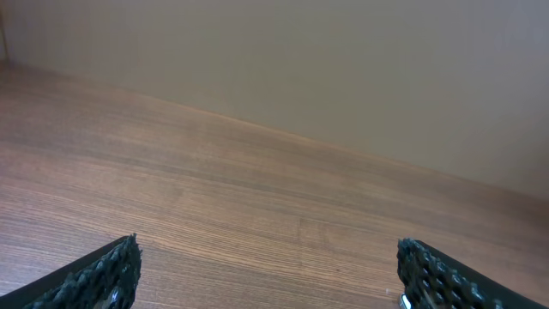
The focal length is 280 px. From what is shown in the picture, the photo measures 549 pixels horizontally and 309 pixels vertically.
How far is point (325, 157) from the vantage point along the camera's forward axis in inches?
22.74

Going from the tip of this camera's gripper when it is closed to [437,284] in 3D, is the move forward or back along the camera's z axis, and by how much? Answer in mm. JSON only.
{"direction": "back", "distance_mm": 17}

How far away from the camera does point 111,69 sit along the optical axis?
0.586m

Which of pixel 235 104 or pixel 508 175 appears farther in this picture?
pixel 508 175

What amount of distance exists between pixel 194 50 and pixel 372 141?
1.430 feet

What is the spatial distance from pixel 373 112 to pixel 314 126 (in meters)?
0.132

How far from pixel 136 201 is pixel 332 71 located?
43.3cm

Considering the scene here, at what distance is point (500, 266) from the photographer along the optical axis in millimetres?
418

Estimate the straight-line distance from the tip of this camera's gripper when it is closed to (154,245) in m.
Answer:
0.240

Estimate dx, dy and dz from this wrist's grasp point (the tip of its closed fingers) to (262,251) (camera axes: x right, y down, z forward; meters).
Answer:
(-0.014, 0.078, 0.226)

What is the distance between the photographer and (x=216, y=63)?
571 millimetres

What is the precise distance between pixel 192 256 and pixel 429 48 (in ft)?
1.831

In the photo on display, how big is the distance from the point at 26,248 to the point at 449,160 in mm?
765

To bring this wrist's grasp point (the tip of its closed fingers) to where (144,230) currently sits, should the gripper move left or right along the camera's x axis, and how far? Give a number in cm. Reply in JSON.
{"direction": "left", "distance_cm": 14.2}

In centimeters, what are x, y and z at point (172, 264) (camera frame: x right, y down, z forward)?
(-10.2, 11.0, 27.8)

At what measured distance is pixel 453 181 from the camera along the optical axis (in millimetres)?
651

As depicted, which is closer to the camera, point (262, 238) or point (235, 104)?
point (262, 238)

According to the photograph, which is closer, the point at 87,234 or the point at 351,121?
the point at 87,234

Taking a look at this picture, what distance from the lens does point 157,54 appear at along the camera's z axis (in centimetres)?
56.6

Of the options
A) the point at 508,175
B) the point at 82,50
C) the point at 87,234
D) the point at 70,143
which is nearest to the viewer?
the point at 87,234

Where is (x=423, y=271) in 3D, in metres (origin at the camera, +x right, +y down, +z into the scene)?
(0.046, 0.036, 0.085)

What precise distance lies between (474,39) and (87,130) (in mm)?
710

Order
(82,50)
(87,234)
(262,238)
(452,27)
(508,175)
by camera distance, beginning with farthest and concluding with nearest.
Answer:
(508,175) > (82,50) > (452,27) > (262,238) > (87,234)

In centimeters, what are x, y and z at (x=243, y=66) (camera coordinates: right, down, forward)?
(-6.5, -18.2, 57.2)

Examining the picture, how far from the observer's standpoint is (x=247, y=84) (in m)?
0.590

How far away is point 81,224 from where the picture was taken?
288mm

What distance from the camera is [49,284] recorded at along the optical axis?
0.200 ft
